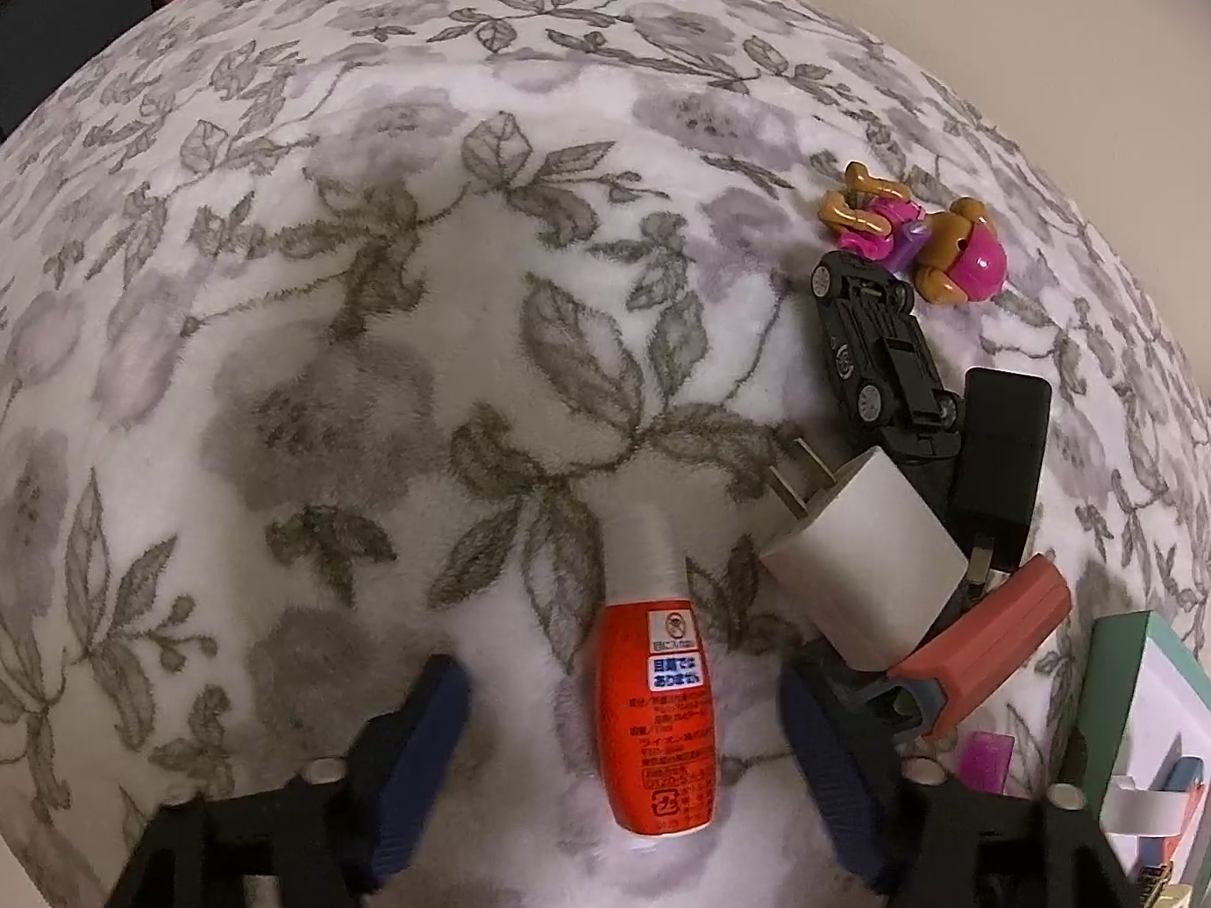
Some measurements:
(1) how wide would u say the orange bottle at pixel (x=657, y=747) is
Solution: About 0.024 m across.
(2) Between the bedspread at pixel (x=423, y=248) and the orange bottle at pixel (x=657, y=747), which is further from where the shot was taken?
Solution: The bedspread.
(3) What is the distance between the white charger at pixel (x=866, y=561) and the orange bottle at pixel (x=657, y=747), measured point to point?
Solution: Roughly 0.065 m.
(4) Let me check the distance from the bedspread at pixel (x=423, y=248) to the toy car at pixel (x=886, y=382).
Solution: Roughly 0.142 m.
